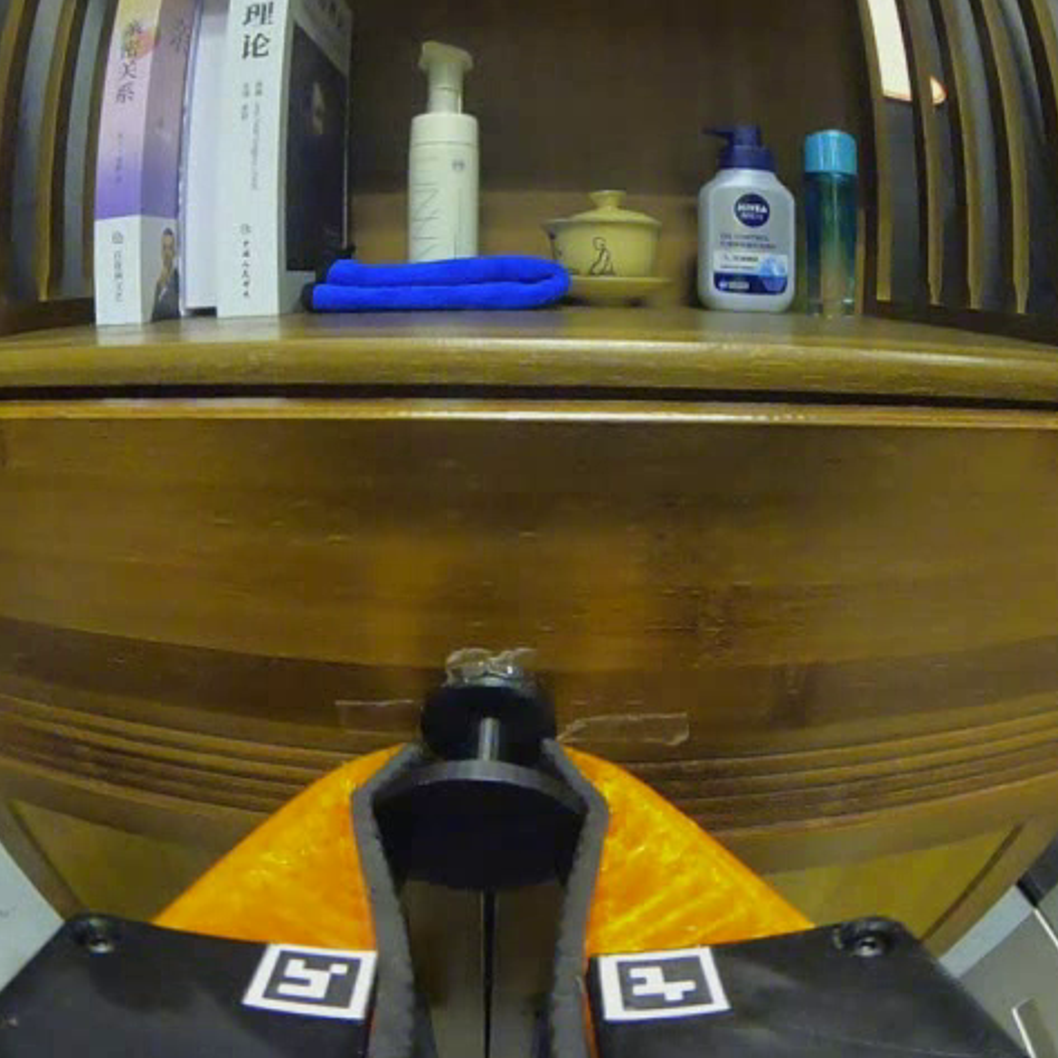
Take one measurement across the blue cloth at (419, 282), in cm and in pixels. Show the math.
Real size ≈ 13.1 cm
Edges: (318, 282), (567, 282)
Size in the image = 567 − 318 = 249 px
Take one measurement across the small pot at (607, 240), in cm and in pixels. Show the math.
Real size ≈ 6.8 cm
Edges: (546, 231), (656, 235)
Size in the image = √((656 − 546)² + (235 − 231)²) = 110 px
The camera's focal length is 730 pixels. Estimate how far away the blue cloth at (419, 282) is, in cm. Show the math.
Distance = focal length × real size / size in the image = 730 × 13.1 / 249 = 38.4 cm
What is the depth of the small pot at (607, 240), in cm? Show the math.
Distance = focal length × real size / size in the image = 730 × 6.8 / 110 = 45.1 cm
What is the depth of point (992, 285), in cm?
34.0
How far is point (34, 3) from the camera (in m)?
0.260
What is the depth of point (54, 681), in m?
0.168
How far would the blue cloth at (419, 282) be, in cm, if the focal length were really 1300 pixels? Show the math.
Distance = focal length × real size / size in the image = 1300 × 13.1 / 249 = 68.4 cm
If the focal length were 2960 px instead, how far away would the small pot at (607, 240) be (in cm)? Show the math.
Distance = focal length × real size / size in the image = 2960 × 6.8 / 110 = 183.0 cm
